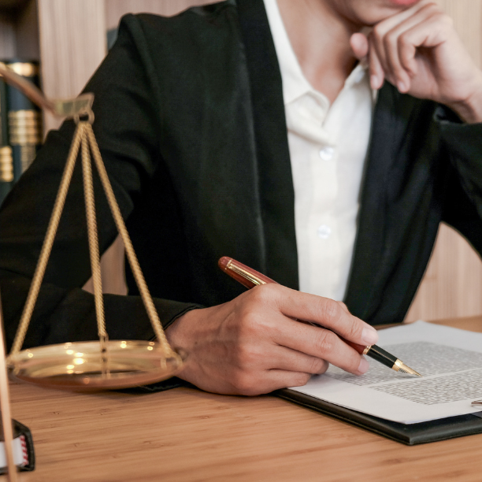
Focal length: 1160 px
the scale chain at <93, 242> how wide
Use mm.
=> 4 mm wide.
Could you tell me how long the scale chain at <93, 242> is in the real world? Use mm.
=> It's 126 mm long.
